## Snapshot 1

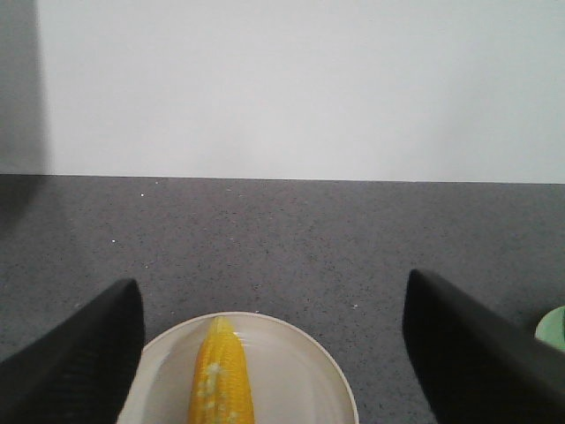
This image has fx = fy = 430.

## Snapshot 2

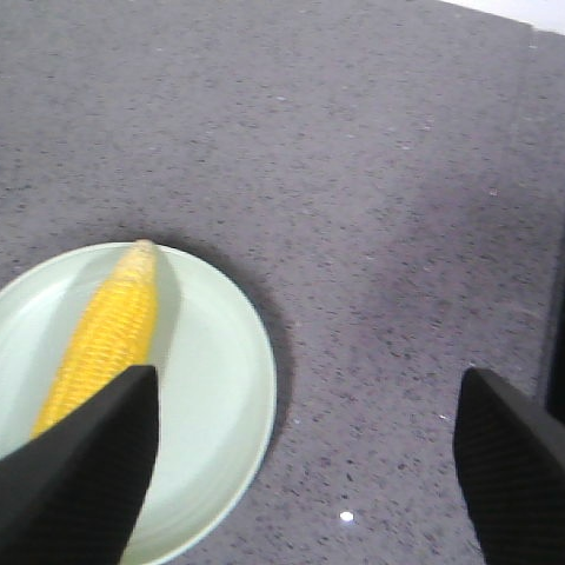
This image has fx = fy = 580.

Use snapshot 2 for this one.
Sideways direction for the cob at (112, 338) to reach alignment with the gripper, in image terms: right.
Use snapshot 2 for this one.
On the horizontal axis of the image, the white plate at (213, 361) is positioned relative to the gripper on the left.
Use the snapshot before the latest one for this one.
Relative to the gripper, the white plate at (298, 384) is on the right.
